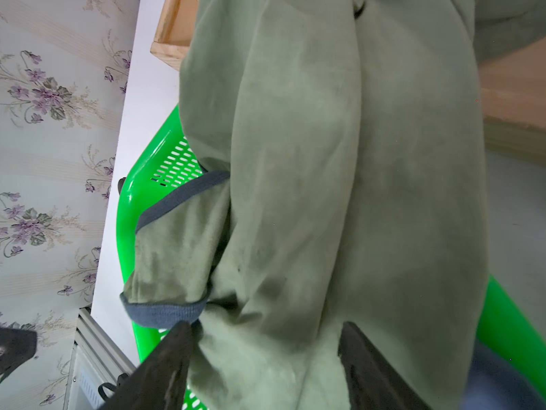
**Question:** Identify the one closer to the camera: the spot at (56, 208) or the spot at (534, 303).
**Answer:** the spot at (534, 303)

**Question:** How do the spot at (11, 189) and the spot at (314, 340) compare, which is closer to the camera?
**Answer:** the spot at (314, 340)

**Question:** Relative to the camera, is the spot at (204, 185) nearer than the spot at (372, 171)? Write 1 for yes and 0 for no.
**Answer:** 0

